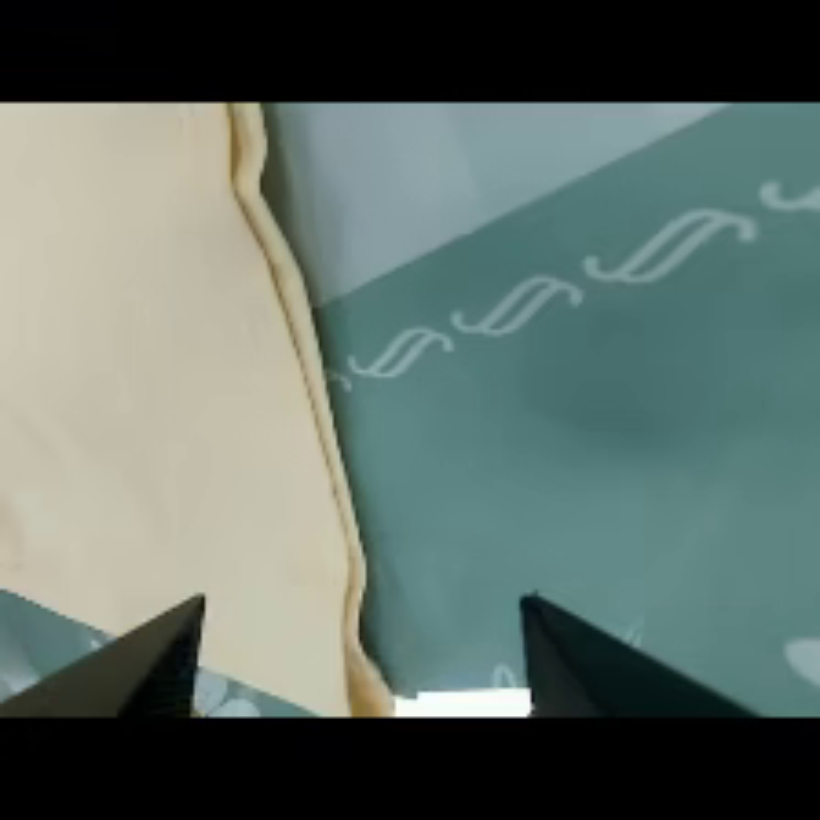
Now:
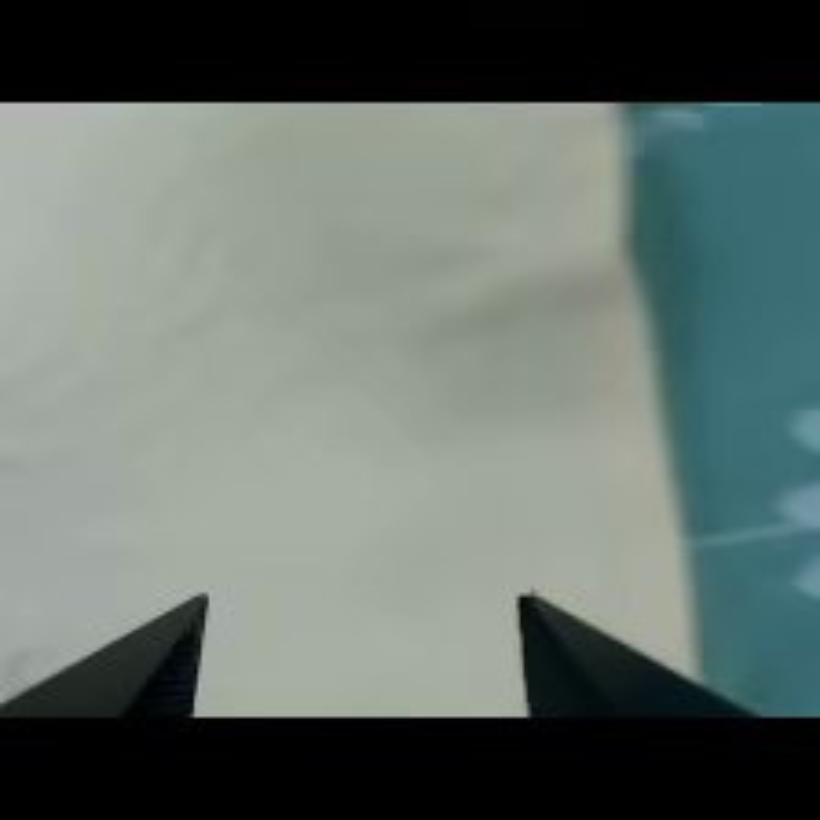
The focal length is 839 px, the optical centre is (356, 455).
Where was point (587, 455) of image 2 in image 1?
hidden
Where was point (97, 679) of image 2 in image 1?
on the gripper
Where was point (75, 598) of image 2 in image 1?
hidden
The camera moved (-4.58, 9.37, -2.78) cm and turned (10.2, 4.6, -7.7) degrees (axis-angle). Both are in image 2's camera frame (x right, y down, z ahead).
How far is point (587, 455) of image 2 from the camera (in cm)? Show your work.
In image 1: hidden, so can't triangulate
Depth ≈ 25.0 cm
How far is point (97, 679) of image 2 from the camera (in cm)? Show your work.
In image 1: it moves with the camera, so can't triangulate
Depth ≈ 14.6 cm
